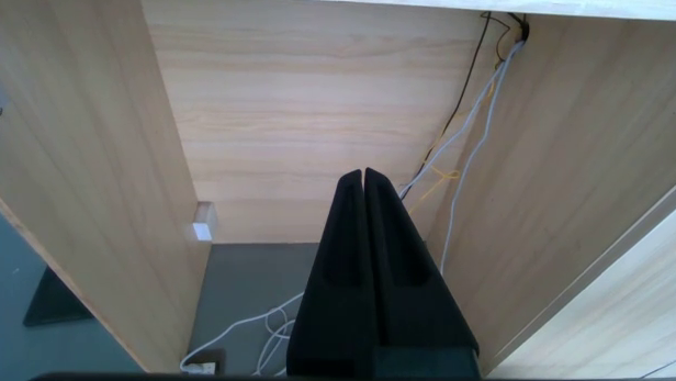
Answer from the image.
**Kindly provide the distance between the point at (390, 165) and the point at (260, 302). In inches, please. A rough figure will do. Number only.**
22

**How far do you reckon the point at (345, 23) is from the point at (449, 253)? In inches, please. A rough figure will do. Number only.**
26

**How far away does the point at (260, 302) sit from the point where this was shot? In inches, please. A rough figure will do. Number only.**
42

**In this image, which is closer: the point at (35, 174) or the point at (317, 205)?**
point at (35, 174)

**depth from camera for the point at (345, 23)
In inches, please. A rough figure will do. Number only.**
29

